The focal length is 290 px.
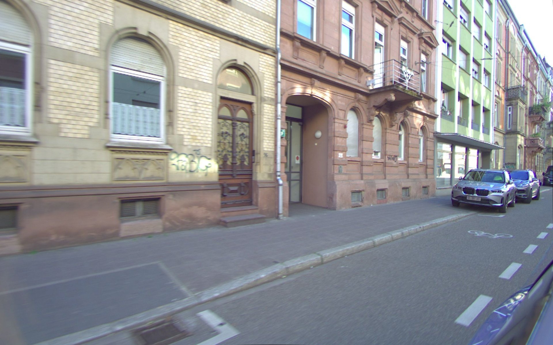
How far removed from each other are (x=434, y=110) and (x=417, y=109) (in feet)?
6.98

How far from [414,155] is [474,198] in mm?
3535

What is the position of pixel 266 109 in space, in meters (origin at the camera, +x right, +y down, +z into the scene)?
(-0.18, -1.61, 7.96)

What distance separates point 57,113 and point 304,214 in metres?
6.27

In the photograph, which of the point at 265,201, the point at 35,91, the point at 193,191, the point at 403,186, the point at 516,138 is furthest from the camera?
the point at 516,138

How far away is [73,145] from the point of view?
506cm

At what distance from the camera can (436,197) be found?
48.2 ft

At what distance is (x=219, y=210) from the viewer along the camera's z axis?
690cm

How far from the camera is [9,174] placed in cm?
455

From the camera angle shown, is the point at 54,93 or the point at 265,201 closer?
the point at 54,93

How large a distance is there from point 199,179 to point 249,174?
1615mm

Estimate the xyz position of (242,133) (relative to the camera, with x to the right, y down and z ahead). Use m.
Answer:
(-0.83, -0.92, 7.71)

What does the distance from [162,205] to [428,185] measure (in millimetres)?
13989

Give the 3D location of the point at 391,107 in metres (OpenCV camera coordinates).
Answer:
(5.17, -2.59, 12.48)

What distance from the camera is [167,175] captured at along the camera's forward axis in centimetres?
621

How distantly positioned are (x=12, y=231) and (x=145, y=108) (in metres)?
3.06

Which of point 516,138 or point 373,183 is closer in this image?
point 373,183

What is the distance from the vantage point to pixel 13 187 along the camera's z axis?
4.53 m

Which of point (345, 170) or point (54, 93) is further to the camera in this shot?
point (345, 170)

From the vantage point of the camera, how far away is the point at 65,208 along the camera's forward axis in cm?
492

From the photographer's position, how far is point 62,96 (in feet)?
16.3

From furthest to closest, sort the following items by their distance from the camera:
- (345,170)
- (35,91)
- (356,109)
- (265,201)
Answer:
(356,109), (345,170), (265,201), (35,91)

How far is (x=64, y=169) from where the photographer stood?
499cm
